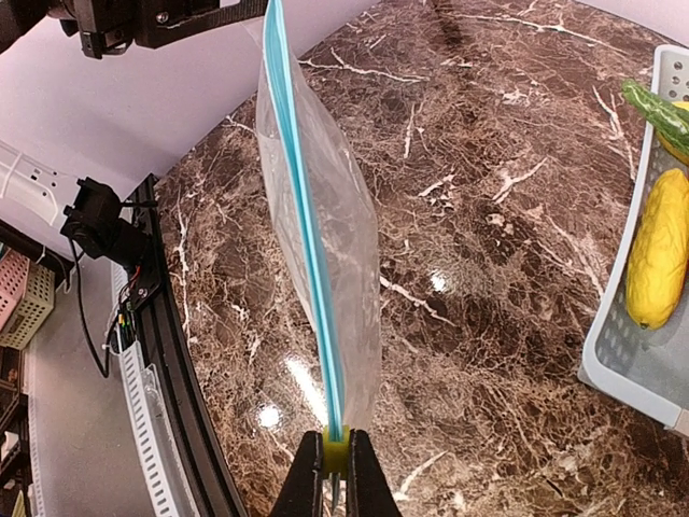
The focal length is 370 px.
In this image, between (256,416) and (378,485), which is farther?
(256,416)

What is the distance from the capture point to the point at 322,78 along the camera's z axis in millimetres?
523

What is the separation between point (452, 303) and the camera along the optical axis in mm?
281

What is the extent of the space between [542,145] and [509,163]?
3.9 centimetres

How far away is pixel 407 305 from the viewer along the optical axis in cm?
29.8

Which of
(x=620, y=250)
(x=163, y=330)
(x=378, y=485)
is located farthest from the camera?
(x=163, y=330)

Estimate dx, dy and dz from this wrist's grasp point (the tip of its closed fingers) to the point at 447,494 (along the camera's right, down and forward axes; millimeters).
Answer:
(79, 113, 122)

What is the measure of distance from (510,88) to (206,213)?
0.42m

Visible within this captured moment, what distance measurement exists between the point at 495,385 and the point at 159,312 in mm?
403

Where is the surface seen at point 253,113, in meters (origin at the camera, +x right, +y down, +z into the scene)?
(-0.133, -0.240, 0.568)

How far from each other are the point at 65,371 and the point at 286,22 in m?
0.74

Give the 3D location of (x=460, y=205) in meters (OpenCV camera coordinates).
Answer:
(0.113, -0.049, 0.317)

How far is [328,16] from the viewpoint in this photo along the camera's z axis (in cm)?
58.2

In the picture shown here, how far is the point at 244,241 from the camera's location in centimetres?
42.6

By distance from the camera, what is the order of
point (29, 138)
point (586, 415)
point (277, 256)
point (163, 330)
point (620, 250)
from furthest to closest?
point (29, 138)
point (163, 330)
point (277, 256)
point (586, 415)
point (620, 250)

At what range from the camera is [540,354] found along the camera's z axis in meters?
0.23

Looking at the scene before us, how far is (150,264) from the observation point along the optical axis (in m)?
0.49

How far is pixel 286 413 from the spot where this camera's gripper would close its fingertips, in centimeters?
22.8

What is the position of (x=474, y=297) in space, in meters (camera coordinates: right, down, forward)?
(0.110, 0.030, 0.275)

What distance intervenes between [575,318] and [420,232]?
0.15 metres

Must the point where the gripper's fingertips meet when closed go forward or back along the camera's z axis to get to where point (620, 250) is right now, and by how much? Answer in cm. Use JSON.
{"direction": "forward", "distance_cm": 6.7}

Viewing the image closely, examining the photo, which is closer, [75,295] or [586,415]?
[586,415]

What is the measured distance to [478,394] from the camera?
0.24 meters

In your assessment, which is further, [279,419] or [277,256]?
[277,256]

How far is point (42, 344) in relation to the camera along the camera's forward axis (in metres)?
0.61

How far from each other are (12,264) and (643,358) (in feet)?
3.18

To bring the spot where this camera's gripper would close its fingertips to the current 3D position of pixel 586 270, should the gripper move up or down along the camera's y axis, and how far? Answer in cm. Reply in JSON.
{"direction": "up", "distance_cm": 4.3}
